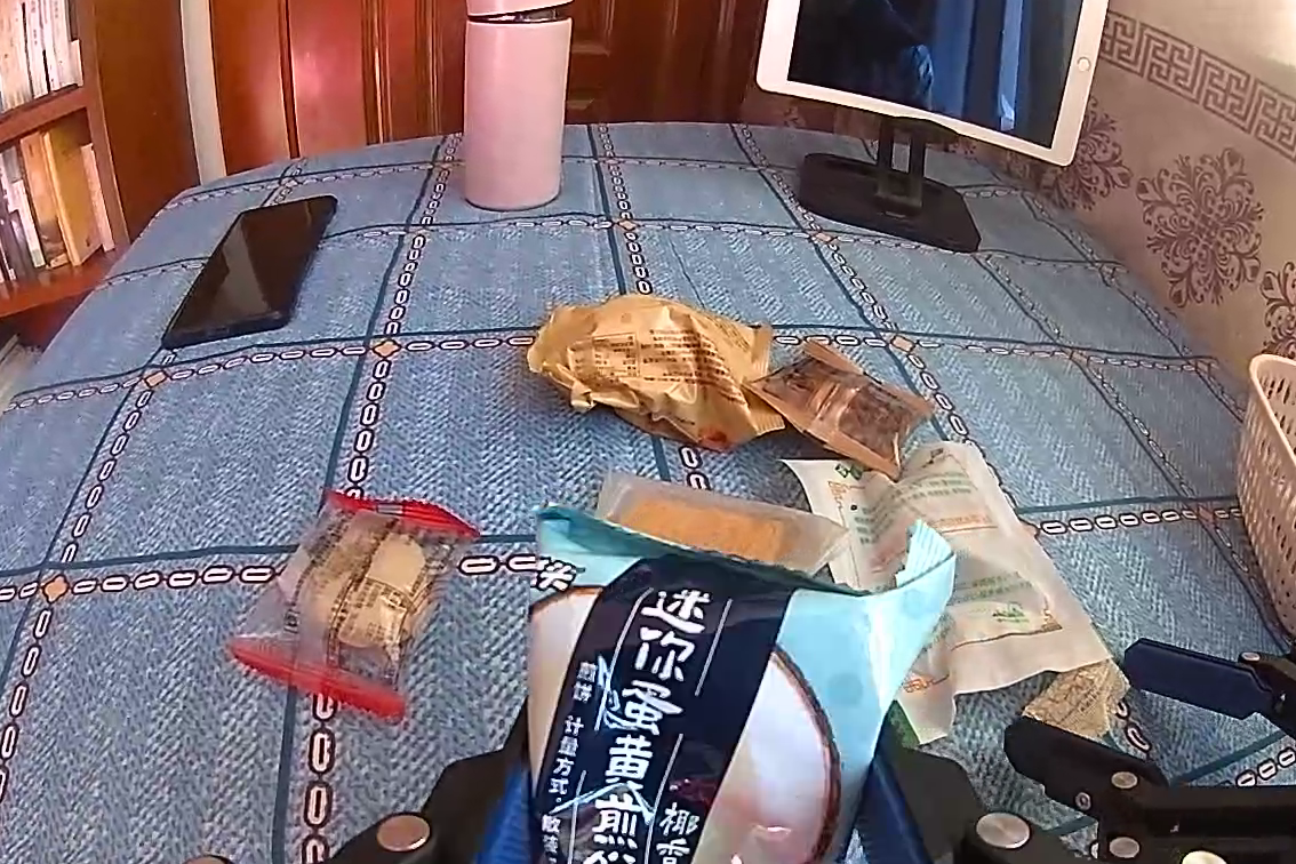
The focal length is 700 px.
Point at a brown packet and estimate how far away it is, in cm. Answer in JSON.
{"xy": [821, 394], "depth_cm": 26.1}
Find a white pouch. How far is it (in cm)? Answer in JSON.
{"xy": [1012, 622], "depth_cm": 21.2}
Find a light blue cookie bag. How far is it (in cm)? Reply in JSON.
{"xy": [706, 700], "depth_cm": 9.3}
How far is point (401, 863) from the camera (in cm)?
7.0
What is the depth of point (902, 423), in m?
0.264
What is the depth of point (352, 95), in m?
0.787
